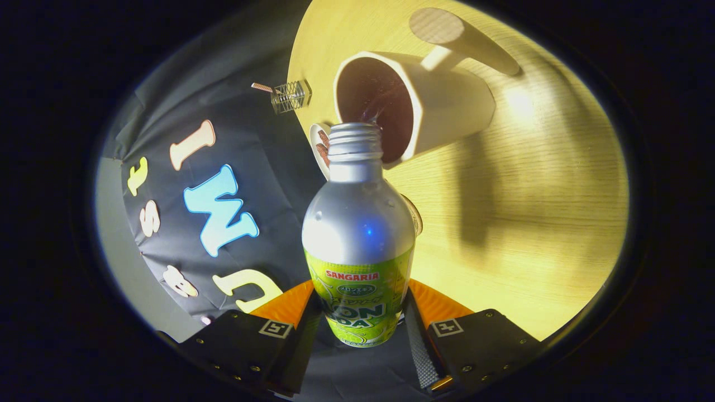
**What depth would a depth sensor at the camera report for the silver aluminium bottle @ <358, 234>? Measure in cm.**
7.9

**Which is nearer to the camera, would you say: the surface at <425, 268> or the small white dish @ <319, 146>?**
surface at <425, 268>

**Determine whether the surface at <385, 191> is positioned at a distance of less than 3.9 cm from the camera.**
No.

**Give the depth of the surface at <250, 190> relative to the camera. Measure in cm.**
61.8

